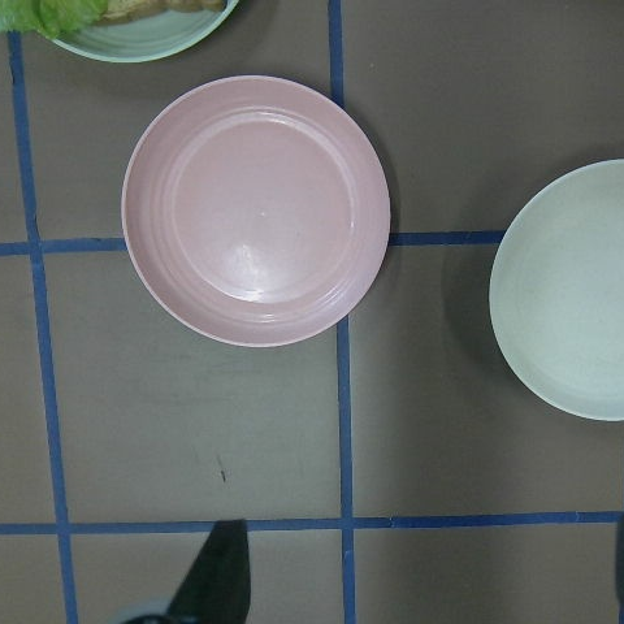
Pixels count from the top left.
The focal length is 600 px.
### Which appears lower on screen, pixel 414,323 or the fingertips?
The fingertips are lower in the photo.

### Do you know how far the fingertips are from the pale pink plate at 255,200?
Around 36.2 cm to the pale pink plate at 255,200.

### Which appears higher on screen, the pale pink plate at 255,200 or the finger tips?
The pale pink plate at 255,200 is higher in the picture.

